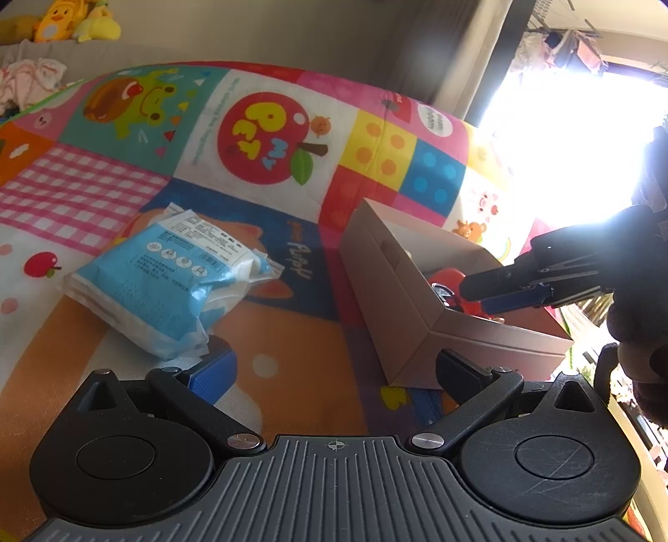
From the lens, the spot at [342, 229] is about 429 millimetres away.
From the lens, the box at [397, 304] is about 221 millimetres away.
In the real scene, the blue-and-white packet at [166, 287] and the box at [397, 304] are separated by 153 millimetres, point to point.
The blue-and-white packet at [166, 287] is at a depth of 140 millimetres.
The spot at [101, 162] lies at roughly 295 millimetres from the camera.
